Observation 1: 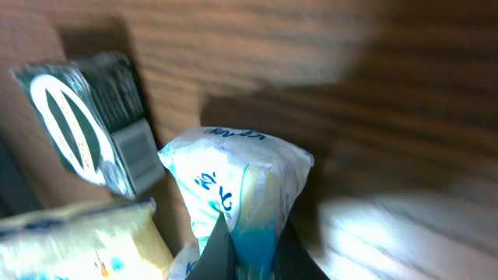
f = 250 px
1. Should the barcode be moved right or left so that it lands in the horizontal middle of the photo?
Right.
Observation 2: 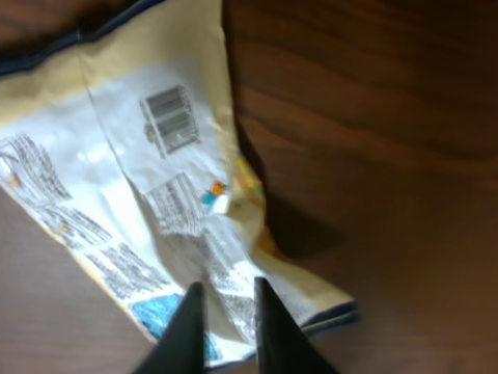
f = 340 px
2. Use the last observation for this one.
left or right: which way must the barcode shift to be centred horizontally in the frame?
Right.
